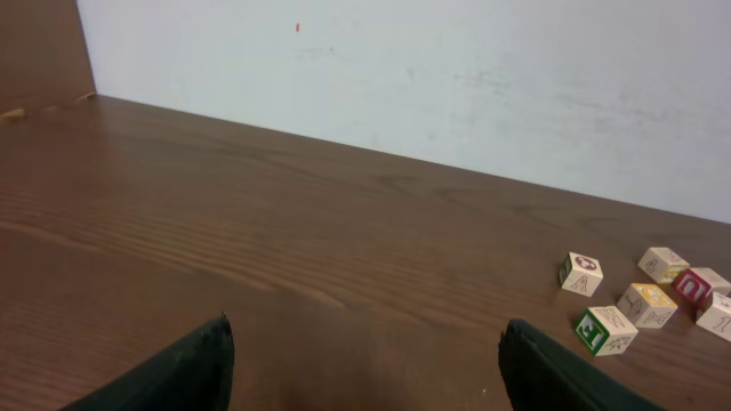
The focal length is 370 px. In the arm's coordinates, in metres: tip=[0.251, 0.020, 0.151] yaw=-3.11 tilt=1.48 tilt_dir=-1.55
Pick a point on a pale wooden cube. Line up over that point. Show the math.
Pale wooden cube: pixel (645, 304)
Spot straight below the gripper: below the picture
Gap right in the picture ≈ 0.288 m
Gap up in the picture ≈ 0.184 m
Picture right, in the arm's axes = (cos(yaw), sin(yaw)) = (cos(-3.11), sin(-3.11)) = (-1.000, -0.032)
Picture up, in the arm's axes = (-sin(yaw), cos(yaw)) = (0.032, -1.000)
Move = gap right × picture right + gap up × picture up = 0.288 × (-1.000, -0.032) + 0.184 × (0.032, -1.000) = (-0.282, -0.193) m
Goal = tip + move = (0.251, 0.020) + (-0.282, -0.193) = (-0.031, -0.173) m
Length of the move = √((-0.282)² + (-0.193)²) = 0.342 m
Already lined up (within 0.02 m)? 0.342 ≥ 0.02, so no
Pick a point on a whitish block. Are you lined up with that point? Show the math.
Whitish block: pixel (579, 272)
Spot straight below the gripper: below the picture
Gap right in the picture ≈ 0.239 m
Gap up in the picture ≈ 0.220 m
Picture right, in the arm's axes = (cos(yaw), sin(yaw)) = (cos(-3.11), sin(-3.11)) = (-1.000, -0.032)
Picture up, in the arm's axes = (-sin(yaw), cos(yaw)) = (0.032, -1.000)
Move = gap right × picture right + gap up × picture up = 0.239 × (-1.000, -0.032) + 0.220 × (0.032, -1.000) = (-0.232, -0.228) m
Goal = tip + move = (0.251, 0.020) + (-0.232, -0.228) = (0.019, -0.208) m
Length of the move = √((-0.232)² + (-0.228)²) = 0.325 m
Lined up (within 0.02 m)? 0.325 ≥ 0.02, so no
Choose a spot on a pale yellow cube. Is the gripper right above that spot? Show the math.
Pale yellow cube: pixel (712, 304)
Spot straight below the gripper: below the picture
Gap right in the picture ≈ 0.363 m
Gap up in the picture ≈ 0.195 m
Picture right, in the arm's axes = (cos(yaw), sin(yaw)) = (cos(-3.11), sin(-3.11)) = (-1.000, -0.032)
Picture up, in the arm's axes = (-sin(yaw), cos(yaw)) = (0.032, -1.000)
Move = gap right × picture right + gap up × picture up = 0.363 × (-1.000, -0.032) + 0.195 × (0.032, -1.000) = (-0.357, -0.207) m
Goal = tip + move = (0.251, 0.020) + (-0.357, -0.207) = (-0.106, -0.187) m
Length of the move = √((-0.357)² + (-0.207)²) = 0.413 m
Lined up (within 0.02 m)? 0.413 ≥ 0.02, so no
